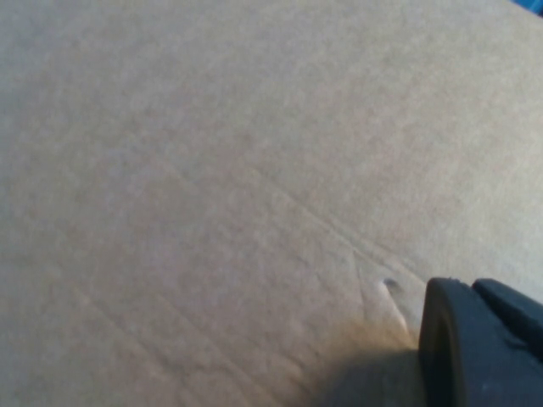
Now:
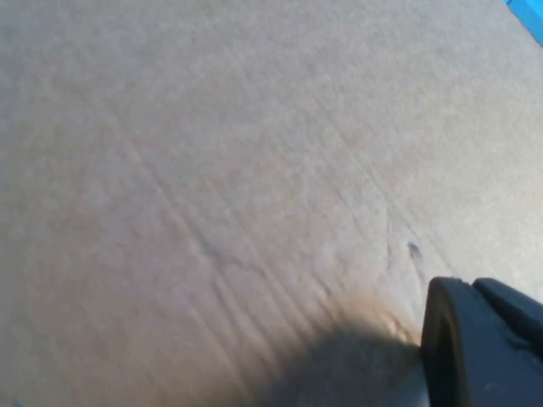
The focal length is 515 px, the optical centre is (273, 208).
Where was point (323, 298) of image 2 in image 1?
[297, 375]
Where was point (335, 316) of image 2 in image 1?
[313, 390]
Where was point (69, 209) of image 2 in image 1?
[30, 375]
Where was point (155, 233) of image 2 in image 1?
[114, 369]
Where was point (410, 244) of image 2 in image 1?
[386, 282]
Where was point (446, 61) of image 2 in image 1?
[396, 68]
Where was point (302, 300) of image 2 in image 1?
[275, 384]
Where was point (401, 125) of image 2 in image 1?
[355, 157]
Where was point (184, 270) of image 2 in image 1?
[147, 395]
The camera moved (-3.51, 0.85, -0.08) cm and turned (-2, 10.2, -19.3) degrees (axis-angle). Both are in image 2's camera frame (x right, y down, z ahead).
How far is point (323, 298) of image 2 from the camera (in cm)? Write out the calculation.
Same point in image 1: (297, 375)
Lens distortion: small
Without the rotation = (297, 375) rotated by (2, -10.2, 19.3) degrees = (153, 341)
Disparity in x = 153 - 323 = -170 px
Pixels from centre = 153 - 273 = -120 px
Depth = (focal length · move right - pixels from centre · move ahead) / disparity = (515 · (-3.51) - (-120) · (-0.08)) / (-170) = (-1807.65 - 9.6) / (-170) = -1817.25 / (-170) = 10.7 cm
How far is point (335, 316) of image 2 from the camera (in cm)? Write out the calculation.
Same point in image 1: (313, 390)
Lens distortion: small
Without the rotation = (313, 390) rotated by (2, -10.2, 19.3) degrees = (163, 360)
Disparity in x = 163 - 335 = -172 px
Pixels from centre = 163 - 273 = -110 px
Depth = (focal length · move right - pixels from centre · move ahead) / disparity = (515 · (-3.51) - (-110) · (-0.08)) / (-172) = (-1807.65 - 8.8) / (-172) = -1816.45 / (-172) = 10.6 cm
